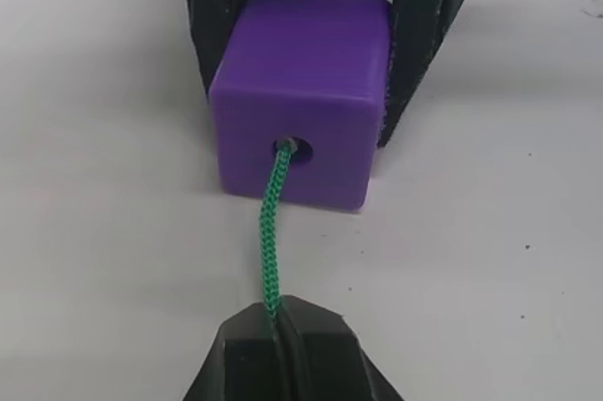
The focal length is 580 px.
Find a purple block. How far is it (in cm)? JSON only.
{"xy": [305, 60], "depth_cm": 9.7}
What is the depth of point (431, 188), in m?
0.116
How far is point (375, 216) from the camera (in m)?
0.113
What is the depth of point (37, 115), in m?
0.133
